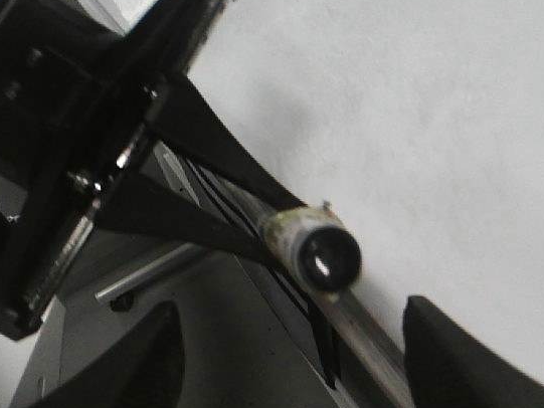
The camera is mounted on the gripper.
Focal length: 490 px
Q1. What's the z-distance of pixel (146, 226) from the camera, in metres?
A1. Roughly 0.174 metres

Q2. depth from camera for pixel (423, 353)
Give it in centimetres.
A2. Roughly 9.8 centimetres

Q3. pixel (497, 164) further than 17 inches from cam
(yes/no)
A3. No

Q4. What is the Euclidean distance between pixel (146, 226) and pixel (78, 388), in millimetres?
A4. Roughly 98 millimetres

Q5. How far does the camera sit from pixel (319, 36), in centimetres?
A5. Roughly 28.9 centimetres

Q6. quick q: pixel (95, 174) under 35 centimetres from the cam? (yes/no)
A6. Yes

